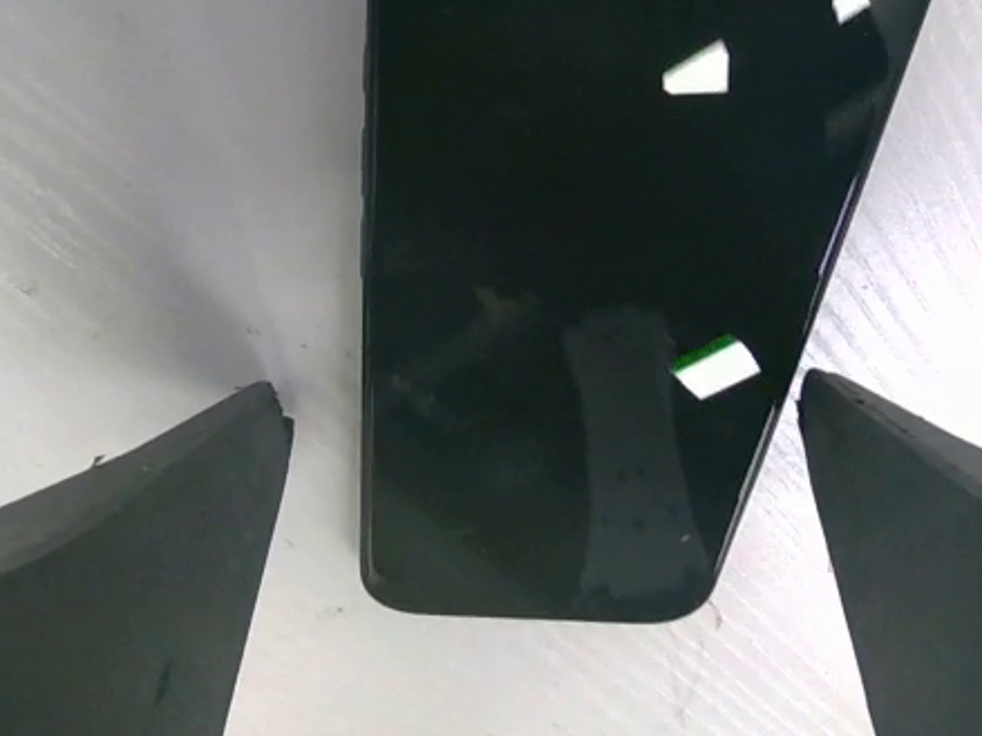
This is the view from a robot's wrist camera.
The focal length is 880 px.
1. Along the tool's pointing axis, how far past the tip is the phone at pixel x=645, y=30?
The phone at pixel x=645, y=30 is 1.6 cm ahead.
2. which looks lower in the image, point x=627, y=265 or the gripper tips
The gripper tips are lower in the image.
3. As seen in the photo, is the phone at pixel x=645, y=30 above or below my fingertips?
The phone at pixel x=645, y=30 appears above the fingertips in the photo.
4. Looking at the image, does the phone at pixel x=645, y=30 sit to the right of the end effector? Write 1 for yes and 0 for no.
1
